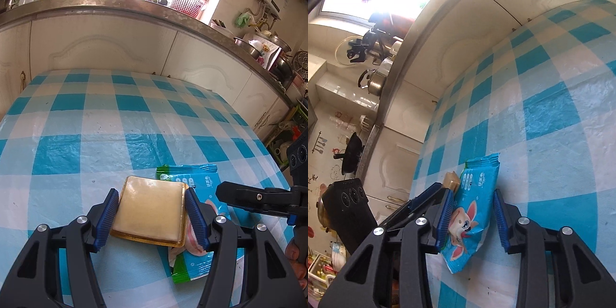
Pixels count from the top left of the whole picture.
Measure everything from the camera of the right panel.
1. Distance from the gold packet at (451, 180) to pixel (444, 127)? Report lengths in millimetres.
~199 millimetres
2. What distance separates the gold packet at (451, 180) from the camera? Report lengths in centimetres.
~15.1 centimetres
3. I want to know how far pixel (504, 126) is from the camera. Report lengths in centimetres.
~16.2 centimetres
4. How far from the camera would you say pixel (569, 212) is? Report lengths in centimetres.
~7.2 centimetres
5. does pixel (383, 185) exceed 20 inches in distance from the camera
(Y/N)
Y
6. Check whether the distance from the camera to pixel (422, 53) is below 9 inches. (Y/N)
N
